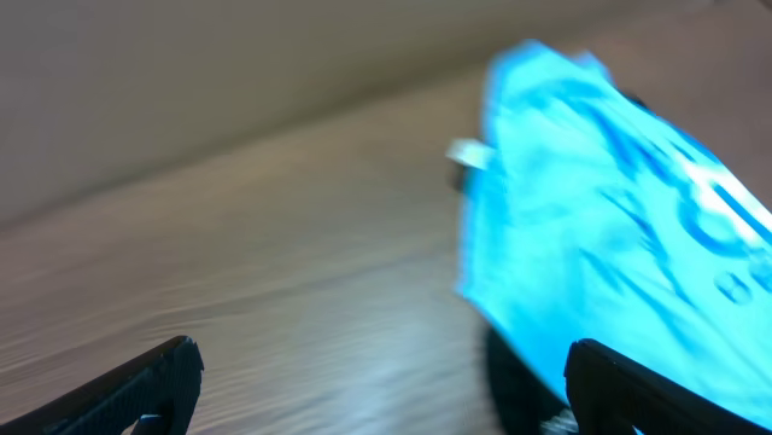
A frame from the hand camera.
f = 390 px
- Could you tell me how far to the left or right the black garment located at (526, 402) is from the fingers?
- right by 9.4 centimeters
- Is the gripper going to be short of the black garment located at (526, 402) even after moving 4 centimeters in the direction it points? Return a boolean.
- true
